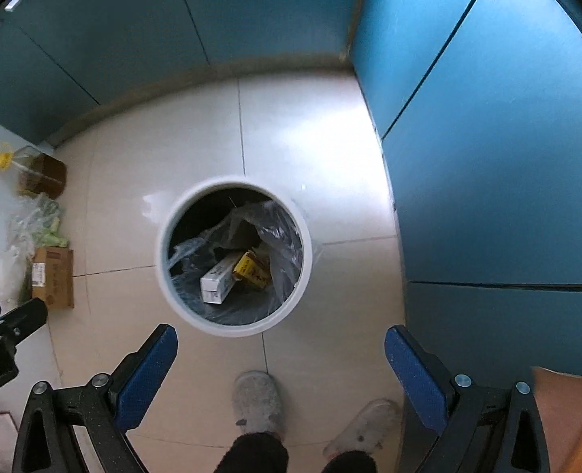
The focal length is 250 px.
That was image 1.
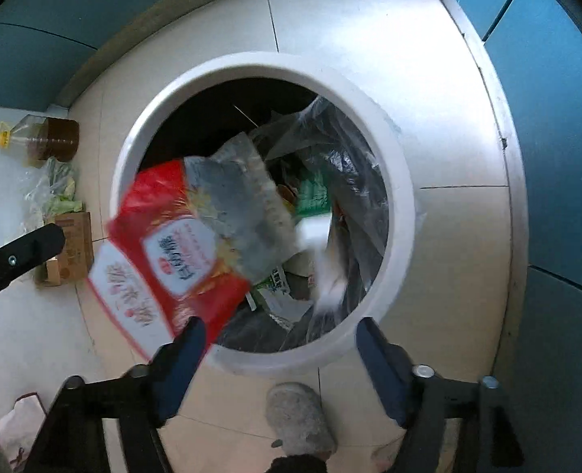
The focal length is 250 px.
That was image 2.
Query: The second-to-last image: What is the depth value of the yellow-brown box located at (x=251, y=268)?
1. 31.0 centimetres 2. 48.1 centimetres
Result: 2.
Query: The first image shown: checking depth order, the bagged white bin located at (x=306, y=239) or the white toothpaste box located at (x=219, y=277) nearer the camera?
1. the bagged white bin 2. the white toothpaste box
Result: 1.
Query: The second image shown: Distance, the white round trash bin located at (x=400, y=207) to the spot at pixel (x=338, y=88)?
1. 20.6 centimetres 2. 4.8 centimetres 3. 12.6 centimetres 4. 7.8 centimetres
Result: 4.
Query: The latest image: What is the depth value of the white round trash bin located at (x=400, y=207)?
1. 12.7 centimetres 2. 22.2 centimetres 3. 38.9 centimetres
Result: 1.
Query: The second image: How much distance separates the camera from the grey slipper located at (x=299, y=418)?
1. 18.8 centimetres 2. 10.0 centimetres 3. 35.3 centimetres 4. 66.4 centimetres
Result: 3.
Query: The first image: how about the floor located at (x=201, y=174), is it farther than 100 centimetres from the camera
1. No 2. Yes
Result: 1.
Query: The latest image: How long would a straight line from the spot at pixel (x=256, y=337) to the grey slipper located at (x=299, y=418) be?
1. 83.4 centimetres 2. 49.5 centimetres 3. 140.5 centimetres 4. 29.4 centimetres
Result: 4.
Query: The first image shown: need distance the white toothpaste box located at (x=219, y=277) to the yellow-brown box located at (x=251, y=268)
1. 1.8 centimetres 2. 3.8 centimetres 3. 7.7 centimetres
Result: 3.
